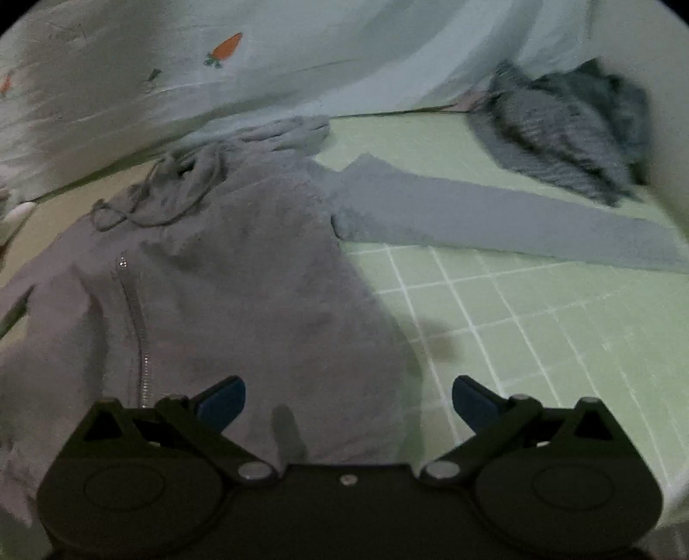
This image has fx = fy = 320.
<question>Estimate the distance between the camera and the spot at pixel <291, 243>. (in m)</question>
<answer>Approx. 0.208 meters.</answer>
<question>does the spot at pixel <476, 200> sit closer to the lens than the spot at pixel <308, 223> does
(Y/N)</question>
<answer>N.</answer>
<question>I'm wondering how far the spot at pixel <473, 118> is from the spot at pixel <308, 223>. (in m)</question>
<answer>Approx. 0.455 meters.</answer>
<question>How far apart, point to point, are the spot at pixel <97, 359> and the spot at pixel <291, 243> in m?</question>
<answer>Approx. 0.164 meters.</answer>
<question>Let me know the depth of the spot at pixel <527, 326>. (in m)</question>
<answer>Approx. 0.199 meters.</answer>
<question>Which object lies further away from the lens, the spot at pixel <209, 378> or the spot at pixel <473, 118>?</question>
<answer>The spot at pixel <473, 118>.</answer>
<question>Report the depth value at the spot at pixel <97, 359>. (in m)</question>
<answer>Approx. 0.169 meters.</answer>
